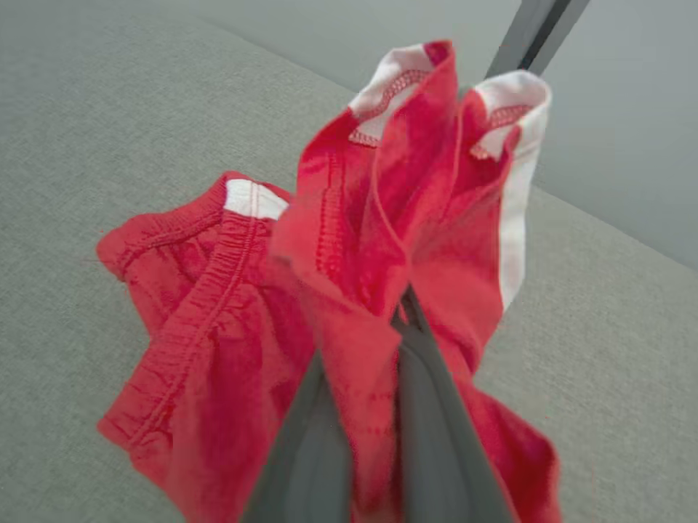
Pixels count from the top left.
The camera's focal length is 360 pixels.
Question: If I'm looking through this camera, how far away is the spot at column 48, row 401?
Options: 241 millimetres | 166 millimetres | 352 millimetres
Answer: 166 millimetres

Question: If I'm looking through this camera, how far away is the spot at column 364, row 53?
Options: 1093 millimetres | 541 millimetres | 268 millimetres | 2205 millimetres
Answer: 541 millimetres

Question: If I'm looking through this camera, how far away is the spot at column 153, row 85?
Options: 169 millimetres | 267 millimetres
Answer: 267 millimetres

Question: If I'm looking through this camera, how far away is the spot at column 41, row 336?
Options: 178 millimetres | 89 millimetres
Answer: 178 millimetres

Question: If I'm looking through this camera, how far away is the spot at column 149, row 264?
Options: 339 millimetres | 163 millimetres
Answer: 163 millimetres

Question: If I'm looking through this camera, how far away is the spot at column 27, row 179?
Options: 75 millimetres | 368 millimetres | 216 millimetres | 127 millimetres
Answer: 216 millimetres

